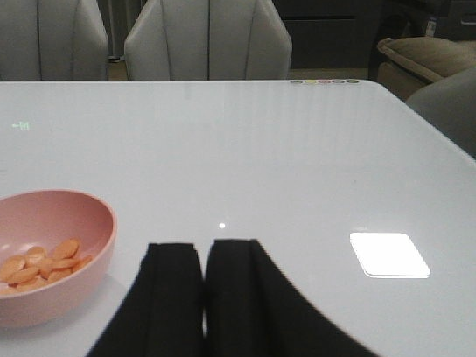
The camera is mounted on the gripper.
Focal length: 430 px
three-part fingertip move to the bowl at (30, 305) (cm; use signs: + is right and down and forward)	-10.5, 11.0, 12.0
